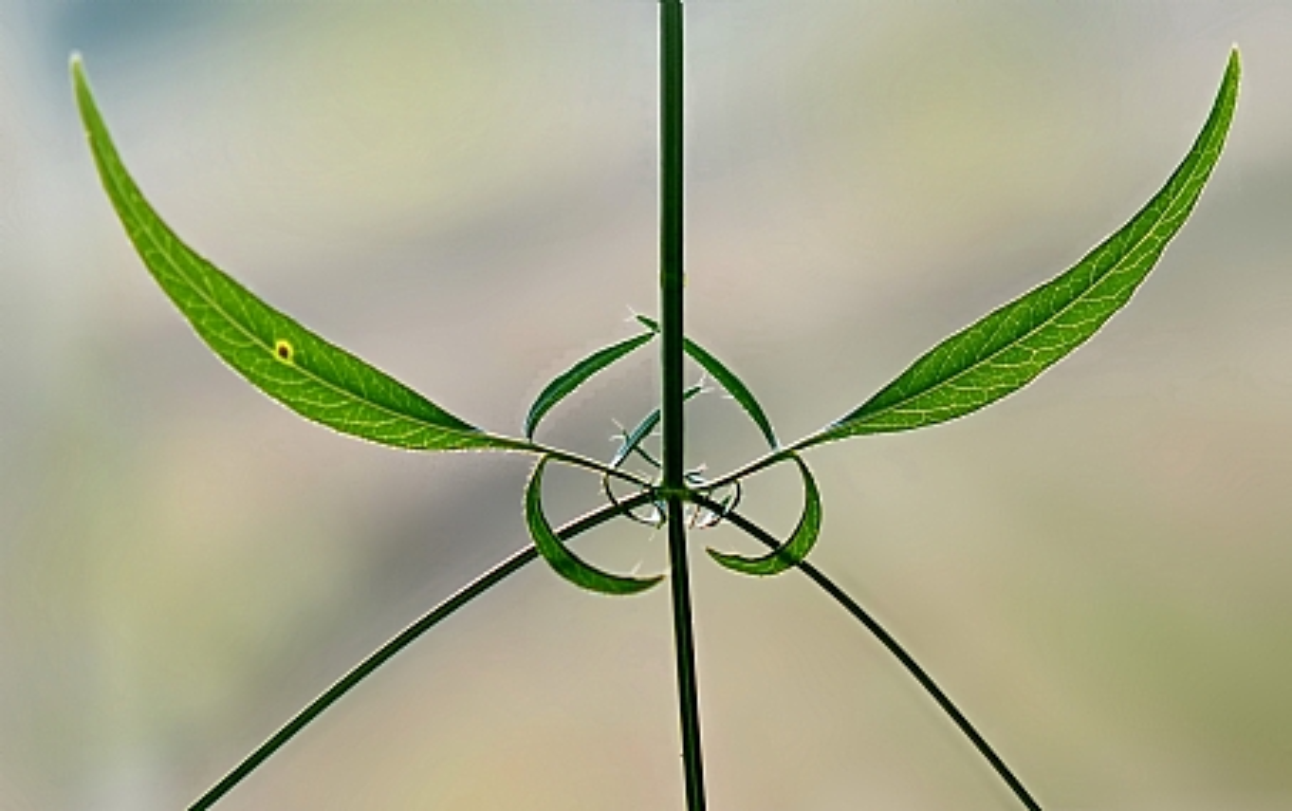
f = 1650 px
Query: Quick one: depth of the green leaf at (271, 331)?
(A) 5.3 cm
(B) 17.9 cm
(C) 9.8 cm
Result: B
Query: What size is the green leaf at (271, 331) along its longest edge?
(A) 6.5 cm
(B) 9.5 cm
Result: A
